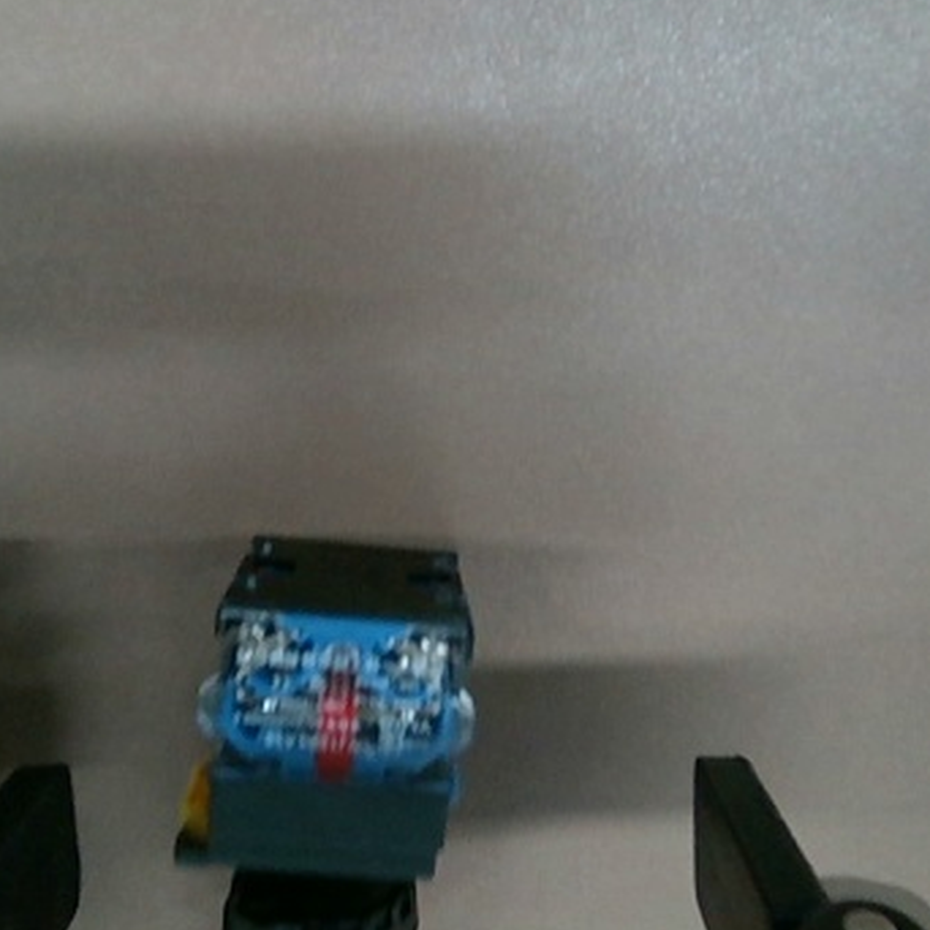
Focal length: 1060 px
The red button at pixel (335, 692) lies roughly 2.9 cm from the fingertips.
